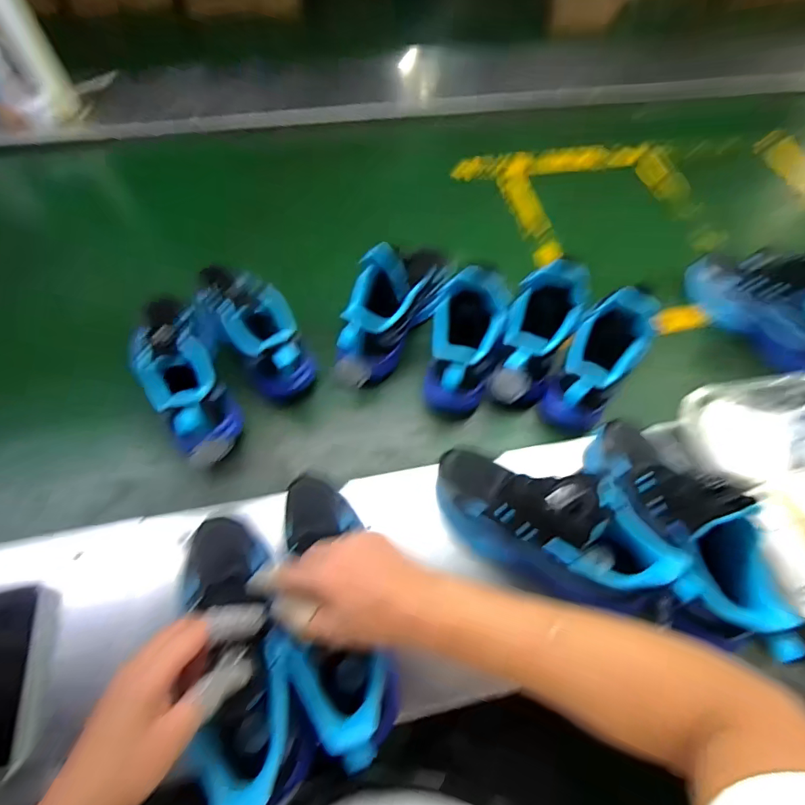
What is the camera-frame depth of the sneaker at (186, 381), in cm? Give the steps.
Edges: (147, 304), (224, 460)
Physical size across the line of sight ≈ 21.5 cm
Size in the image = √((224 − 147)² + (460 − 304)²) = 174 px
Focal length ≈ 450 px
Distance from the camera = focal length × physical size ÷ size in the image = 450 × 21.5 ÷ 174 = 55.6 cm
